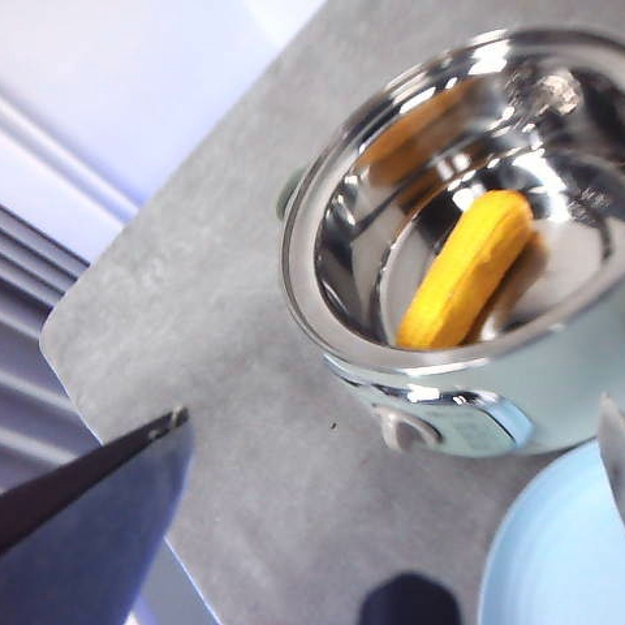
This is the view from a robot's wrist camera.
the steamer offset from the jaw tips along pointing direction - 14 centimeters
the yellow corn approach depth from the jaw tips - 23 centimeters
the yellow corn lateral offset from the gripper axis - right 4 centimeters
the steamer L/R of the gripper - right
